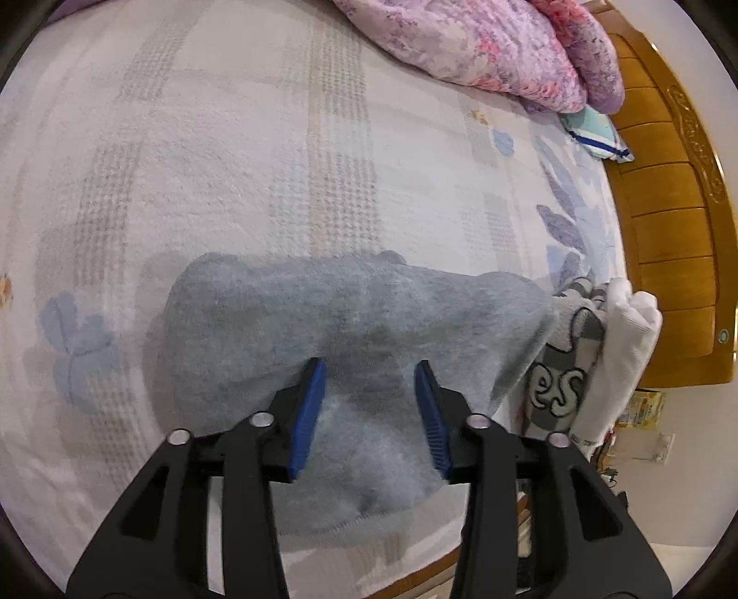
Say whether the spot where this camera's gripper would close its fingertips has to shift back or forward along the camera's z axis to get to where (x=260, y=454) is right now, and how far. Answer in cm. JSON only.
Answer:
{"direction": "back", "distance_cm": 6.7}

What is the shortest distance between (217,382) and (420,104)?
14.63 inches

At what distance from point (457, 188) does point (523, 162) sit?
0.735 feet

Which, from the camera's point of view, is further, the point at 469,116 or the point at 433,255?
the point at 469,116

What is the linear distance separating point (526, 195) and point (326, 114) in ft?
1.126

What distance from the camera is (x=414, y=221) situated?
0.271 meters

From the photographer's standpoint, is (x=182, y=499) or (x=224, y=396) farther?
(x=224, y=396)

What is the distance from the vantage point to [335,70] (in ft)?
0.791

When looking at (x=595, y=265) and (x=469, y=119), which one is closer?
(x=469, y=119)

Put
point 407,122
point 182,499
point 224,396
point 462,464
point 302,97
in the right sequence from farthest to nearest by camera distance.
point 407,122, point 302,97, point 224,396, point 462,464, point 182,499

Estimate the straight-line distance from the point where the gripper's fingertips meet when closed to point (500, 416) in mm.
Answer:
286

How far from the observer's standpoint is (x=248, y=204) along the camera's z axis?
196mm

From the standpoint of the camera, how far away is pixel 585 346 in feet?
0.892

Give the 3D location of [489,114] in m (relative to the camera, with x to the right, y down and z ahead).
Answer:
(0.208, -0.318, 0.377)

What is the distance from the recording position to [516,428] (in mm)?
340

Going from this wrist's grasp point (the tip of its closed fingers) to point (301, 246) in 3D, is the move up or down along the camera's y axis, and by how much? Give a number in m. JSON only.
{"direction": "up", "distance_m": 0.076}

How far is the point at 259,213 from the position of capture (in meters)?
0.200

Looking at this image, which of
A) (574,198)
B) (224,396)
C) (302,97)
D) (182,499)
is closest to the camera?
(182,499)

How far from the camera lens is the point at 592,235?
1.848 feet

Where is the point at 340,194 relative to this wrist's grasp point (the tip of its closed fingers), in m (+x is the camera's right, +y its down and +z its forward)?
(-0.025, -0.126, 0.104)

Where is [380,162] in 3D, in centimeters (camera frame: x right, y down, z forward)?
(1.1, -13.6, 25.8)

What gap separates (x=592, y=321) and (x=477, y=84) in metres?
0.409

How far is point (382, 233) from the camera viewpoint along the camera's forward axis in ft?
0.827

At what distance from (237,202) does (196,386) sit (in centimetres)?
14.6

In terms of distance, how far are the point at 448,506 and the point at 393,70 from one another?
0.575m

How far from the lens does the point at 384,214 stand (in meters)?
0.255

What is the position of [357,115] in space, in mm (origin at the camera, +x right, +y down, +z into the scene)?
(-12, -192, 250)
